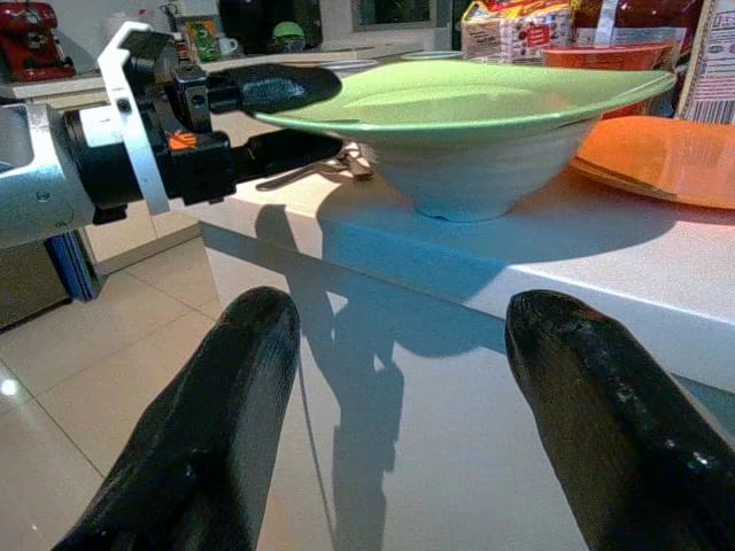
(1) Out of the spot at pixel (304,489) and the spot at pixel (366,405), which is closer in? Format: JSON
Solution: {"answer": "spot at pixel (366,405)"}
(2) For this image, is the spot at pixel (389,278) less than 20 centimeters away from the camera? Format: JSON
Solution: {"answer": false}
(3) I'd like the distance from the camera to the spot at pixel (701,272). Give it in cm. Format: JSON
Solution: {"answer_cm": 21.2}
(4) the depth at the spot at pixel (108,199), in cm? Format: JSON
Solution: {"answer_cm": 21.8}
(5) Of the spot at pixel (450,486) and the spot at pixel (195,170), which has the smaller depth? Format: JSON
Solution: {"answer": "spot at pixel (195,170)"}
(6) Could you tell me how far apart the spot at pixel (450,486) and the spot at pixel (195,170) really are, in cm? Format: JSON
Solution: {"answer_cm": 30.5}
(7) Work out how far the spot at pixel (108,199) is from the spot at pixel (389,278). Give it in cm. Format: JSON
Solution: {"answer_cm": 15.8}
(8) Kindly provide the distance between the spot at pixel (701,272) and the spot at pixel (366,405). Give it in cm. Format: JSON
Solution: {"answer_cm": 26.8}
